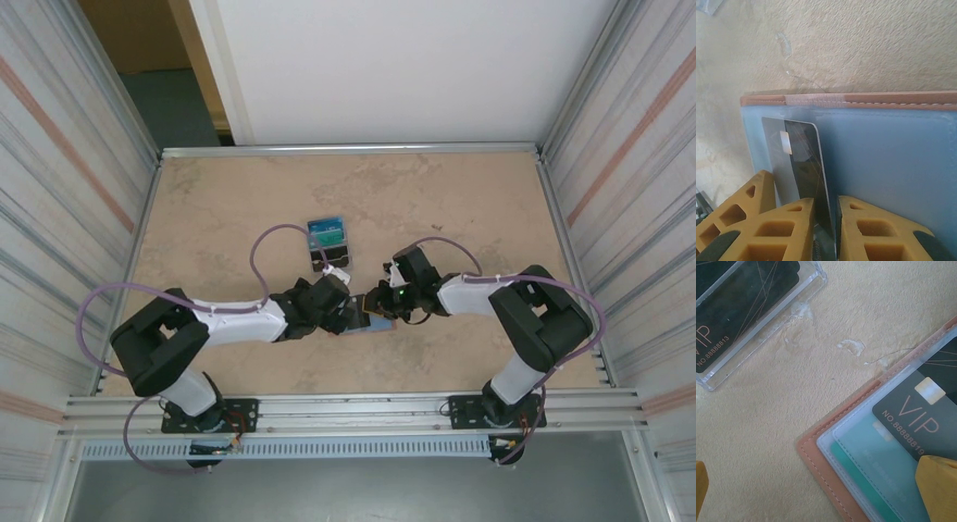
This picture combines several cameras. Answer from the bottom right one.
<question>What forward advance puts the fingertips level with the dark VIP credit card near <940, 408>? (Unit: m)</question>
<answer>0.014 m</answer>
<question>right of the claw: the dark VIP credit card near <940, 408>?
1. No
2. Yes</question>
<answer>2. Yes</answer>
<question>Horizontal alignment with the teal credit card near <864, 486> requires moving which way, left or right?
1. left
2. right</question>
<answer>2. right</answer>
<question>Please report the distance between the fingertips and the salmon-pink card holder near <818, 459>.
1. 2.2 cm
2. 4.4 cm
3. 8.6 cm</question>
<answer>1. 2.2 cm</answer>
